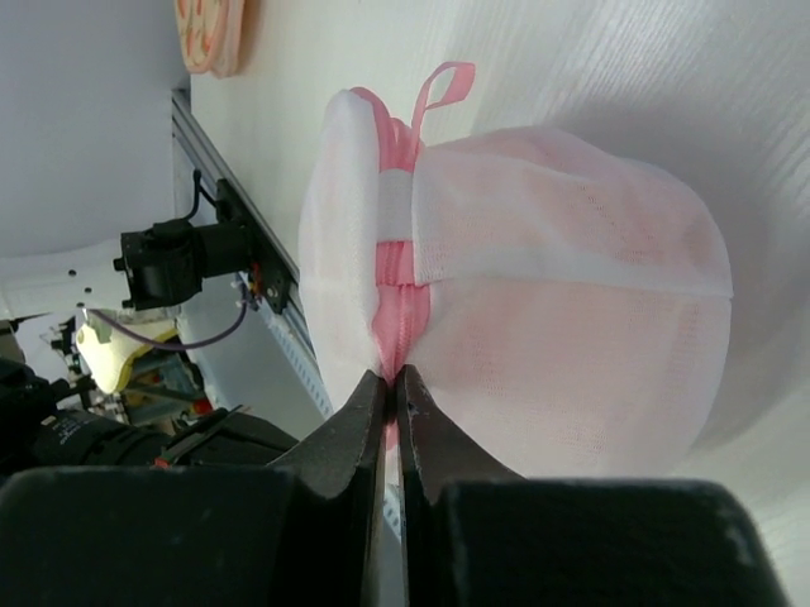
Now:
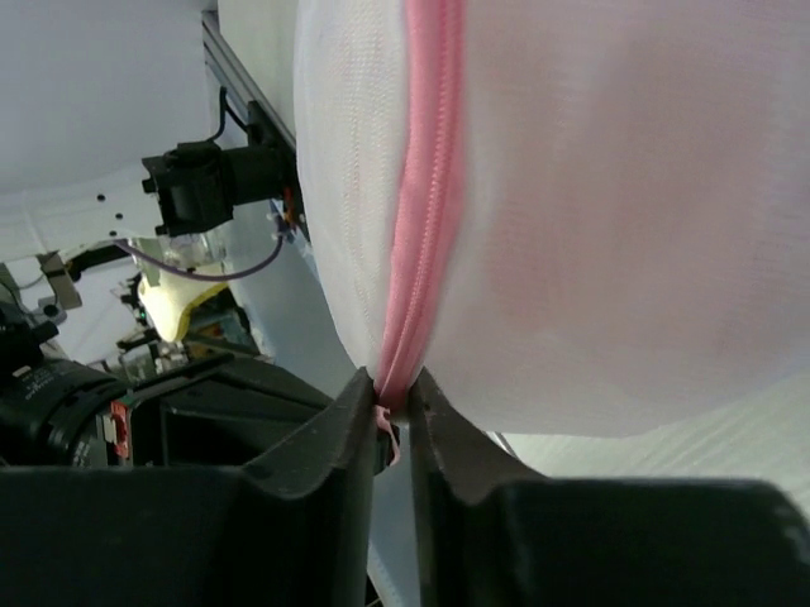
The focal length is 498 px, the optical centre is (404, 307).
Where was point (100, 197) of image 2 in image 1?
[71, 272]
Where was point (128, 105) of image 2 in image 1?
[93, 171]
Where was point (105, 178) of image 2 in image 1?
[79, 253]
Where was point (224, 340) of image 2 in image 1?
[163, 387]
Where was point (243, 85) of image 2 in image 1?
[214, 165]
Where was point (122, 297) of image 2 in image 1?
[52, 343]
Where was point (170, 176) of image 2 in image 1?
[143, 256]
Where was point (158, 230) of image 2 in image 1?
[125, 304]
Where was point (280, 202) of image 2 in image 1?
[246, 274]
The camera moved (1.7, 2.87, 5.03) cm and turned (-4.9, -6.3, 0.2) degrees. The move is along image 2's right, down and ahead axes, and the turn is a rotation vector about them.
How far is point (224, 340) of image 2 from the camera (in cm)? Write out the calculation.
In image 1: (163, 387)
Lens distortion: small
Corrected for the turn = (163, 387) rotated by (4.9, 6.3, -0.2) degrees = (230, 342)
Disparity in x = 230 - 224 = 6 px, too small to triangulate
Depth ≈ 370.8 cm
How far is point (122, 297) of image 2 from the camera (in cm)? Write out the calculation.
In image 1: (52, 343)
Lens distortion: small
Corrected for the turn = (52, 343) rotated by (4.9, 6.3, -0.2) degrees = (129, 300)
Disparity in x = 129 - 122 = 7 px, too small to triangulate
Depth ≈ 340.1 cm
